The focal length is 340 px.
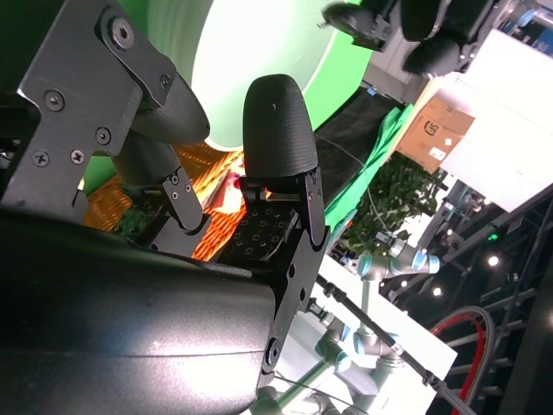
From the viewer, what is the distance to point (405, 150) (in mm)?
2294

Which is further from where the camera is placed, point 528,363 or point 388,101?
point 528,363

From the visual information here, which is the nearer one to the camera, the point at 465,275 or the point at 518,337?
the point at 518,337

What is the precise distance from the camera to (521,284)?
3.741m

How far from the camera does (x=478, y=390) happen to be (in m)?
3.356

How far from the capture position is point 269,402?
4.693 ft

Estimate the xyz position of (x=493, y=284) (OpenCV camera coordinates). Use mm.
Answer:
(2801, 987, 4295)

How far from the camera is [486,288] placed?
14.647ft

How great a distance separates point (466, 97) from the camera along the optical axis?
6.992 feet

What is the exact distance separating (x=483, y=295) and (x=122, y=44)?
5280 millimetres

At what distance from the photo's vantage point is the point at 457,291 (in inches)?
182.43

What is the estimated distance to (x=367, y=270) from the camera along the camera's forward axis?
63.50 inches

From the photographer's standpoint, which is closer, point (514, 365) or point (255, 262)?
point (255, 262)

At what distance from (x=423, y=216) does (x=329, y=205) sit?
353.5 centimetres

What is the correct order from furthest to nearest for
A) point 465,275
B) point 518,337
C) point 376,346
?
point 465,275, point 518,337, point 376,346

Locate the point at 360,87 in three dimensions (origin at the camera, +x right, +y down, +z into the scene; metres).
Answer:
(0.319, -0.455, 1.274)

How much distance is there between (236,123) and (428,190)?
4092 millimetres

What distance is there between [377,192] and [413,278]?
1686 millimetres

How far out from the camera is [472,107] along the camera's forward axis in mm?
2152

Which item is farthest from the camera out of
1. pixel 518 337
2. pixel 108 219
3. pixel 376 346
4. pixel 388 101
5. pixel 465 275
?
pixel 465 275

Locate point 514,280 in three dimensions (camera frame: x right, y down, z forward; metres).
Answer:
(2.816, 0.864, 3.930)

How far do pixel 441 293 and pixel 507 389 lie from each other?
70.25 inches

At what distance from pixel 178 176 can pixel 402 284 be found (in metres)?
5.298
